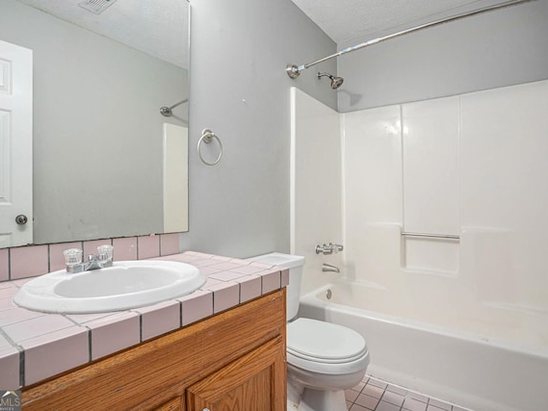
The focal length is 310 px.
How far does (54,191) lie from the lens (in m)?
0.92

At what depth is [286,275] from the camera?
980mm

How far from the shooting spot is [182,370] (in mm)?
655

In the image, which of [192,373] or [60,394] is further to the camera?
[192,373]

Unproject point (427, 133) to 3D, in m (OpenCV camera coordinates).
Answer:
(1.14, -0.54, 2.29)

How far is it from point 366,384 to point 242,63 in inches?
76.4

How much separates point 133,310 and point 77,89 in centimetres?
78

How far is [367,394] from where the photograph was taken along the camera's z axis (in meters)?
1.71

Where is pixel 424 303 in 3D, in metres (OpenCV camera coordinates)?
(1.10, 0.72, 2.25)

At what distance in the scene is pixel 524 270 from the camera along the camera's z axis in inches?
77.7

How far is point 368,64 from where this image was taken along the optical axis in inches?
100

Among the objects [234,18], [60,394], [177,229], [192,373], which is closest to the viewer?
[60,394]

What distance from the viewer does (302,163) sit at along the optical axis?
2108 millimetres

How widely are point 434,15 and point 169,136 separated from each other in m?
2.22

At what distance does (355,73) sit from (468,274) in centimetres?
179

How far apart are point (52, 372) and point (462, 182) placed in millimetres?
2418

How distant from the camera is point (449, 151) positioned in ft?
7.28

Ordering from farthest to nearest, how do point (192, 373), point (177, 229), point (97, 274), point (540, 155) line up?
point (540, 155)
point (177, 229)
point (97, 274)
point (192, 373)

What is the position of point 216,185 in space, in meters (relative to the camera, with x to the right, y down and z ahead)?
(-0.28, -0.10, 1.47)

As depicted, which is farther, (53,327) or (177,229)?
(177,229)

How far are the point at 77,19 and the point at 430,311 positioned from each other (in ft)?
8.40

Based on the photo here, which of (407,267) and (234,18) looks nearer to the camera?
(234,18)

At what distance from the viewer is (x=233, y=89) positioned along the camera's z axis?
1572mm
